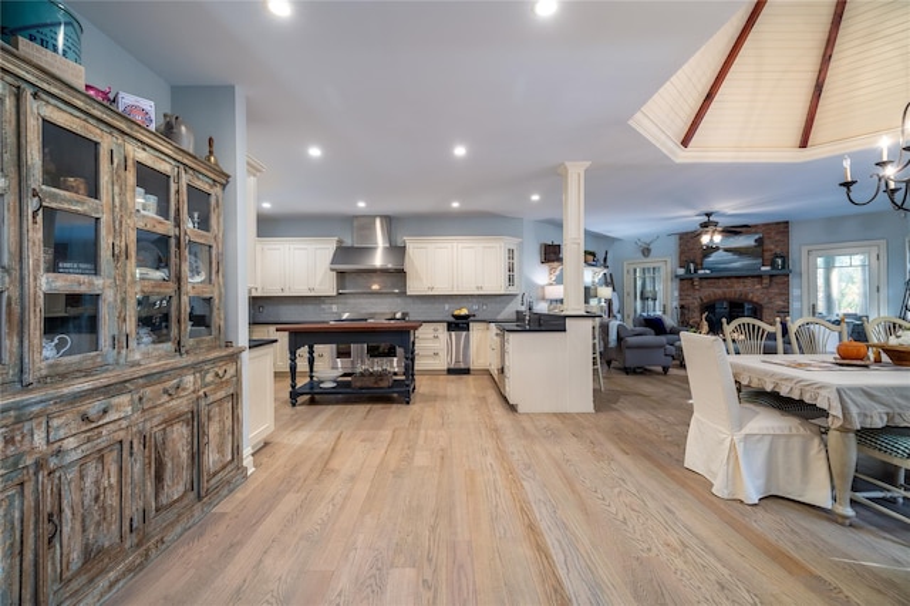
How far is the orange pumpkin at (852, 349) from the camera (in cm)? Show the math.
Edge pixels: (836, 350), (868, 350)
True span: about 21.4 cm
Span in the image = 868 - 836 = 32 px
Focal length: about 360 px
Distance from the camera = focal length * true span / span in the image = 360 * 21.4 / 32 = 240.7 cm
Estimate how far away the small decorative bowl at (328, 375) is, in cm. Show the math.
Edge pixels: (313, 374), (343, 372)
True span: about 37.5 cm
Span in the image = sqrt((343 - 313)^2 + (374 - 372)^2) = 30 px
Distance from the camera = focal length * true span / span in the image = 360 * 37.5 / 30 = 450.0 cm
